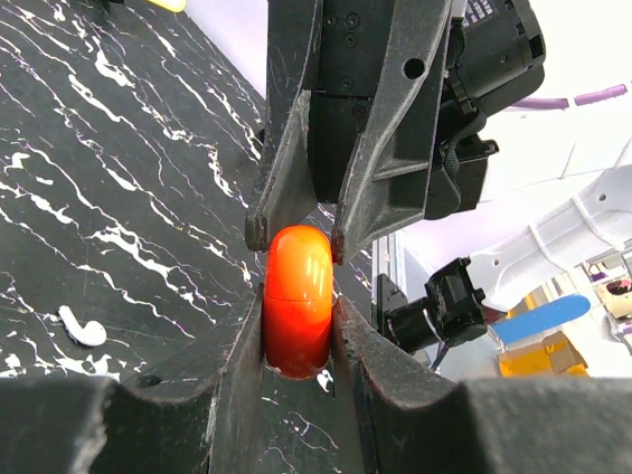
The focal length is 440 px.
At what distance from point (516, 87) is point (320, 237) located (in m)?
0.207

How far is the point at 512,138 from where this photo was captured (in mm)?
316

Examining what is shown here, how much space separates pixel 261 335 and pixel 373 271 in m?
0.569

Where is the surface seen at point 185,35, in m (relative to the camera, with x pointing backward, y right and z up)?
(-0.563, -0.169, 0.260)

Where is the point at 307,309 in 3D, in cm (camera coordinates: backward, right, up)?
(-12.1, -0.3, -2.0)

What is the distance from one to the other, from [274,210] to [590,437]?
0.413 ft

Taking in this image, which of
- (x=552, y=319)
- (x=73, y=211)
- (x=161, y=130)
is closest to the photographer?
(x=73, y=211)

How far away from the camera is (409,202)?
0.196 meters

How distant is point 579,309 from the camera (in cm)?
244.8

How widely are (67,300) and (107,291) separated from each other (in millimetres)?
30

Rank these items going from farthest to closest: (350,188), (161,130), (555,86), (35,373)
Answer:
(555,86) > (161,130) > (35,373) > (350,188)

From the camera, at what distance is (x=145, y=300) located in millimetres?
316

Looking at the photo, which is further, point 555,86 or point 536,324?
point 536,324

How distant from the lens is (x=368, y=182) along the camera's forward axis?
0.495 feet

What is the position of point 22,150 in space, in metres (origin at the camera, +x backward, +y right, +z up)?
(-0.296, -0.203, 0.060)

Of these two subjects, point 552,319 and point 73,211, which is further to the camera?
point 552,319

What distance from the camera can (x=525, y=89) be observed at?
278mm

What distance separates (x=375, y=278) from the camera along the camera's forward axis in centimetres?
65.5

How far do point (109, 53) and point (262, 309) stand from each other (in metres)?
0.406

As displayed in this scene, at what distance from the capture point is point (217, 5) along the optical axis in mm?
626

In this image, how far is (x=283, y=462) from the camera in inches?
12.99

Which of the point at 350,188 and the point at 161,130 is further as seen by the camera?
the point at 161,130
